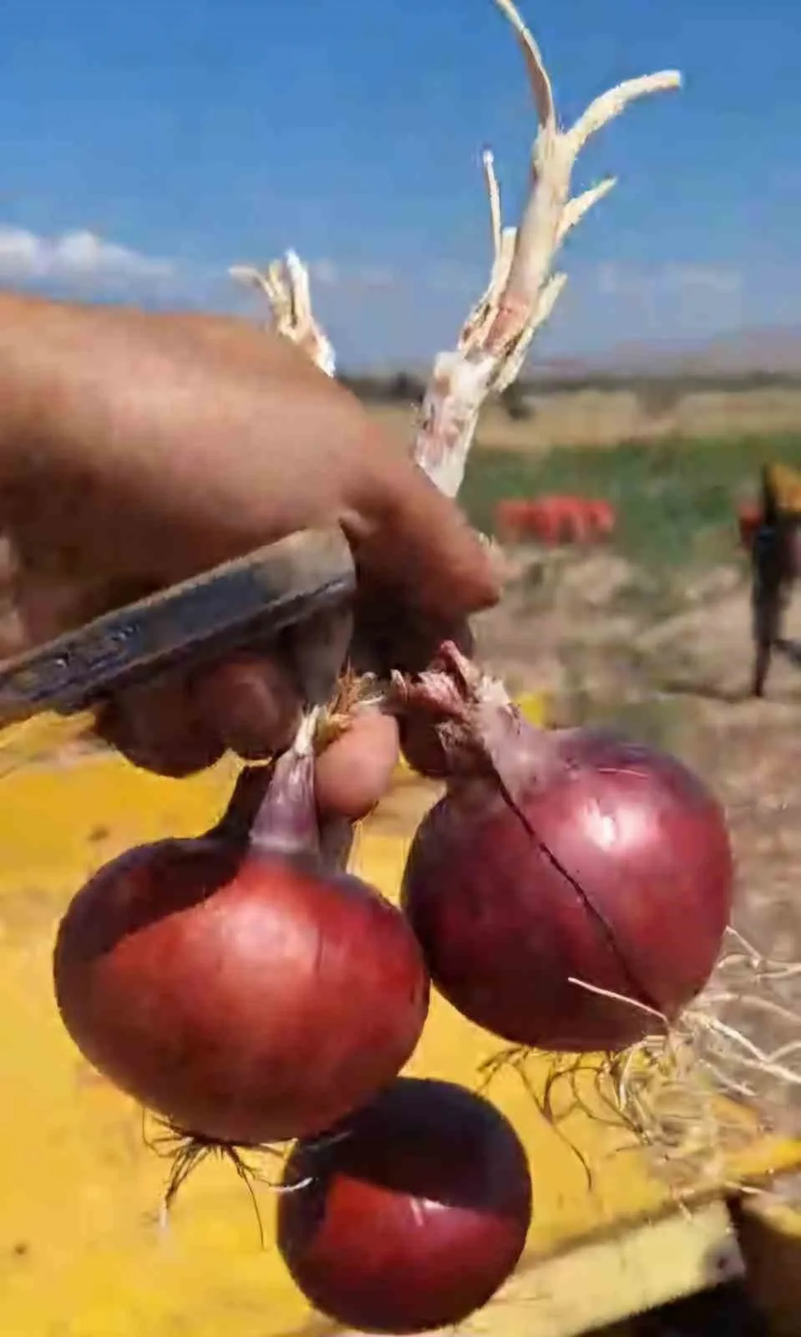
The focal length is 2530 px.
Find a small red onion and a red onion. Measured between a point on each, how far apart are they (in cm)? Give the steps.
Small red onion: pixel (560, 872), depth ≈ 60.7 cm
Red onion: pixel (242, 973), depth ≈ 58.7 cm
Gap in the image plane ≈ 7.8 cm
Depth gap = 60.7 − 58.7 = 2.0 cm
Straight-line distance = √(gap in the image plane² + depth gap²) = √(7.8² + 2.0²) = 8.1 cm
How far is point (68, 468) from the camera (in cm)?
60.8
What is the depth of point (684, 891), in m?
0.614
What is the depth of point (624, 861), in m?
0.610
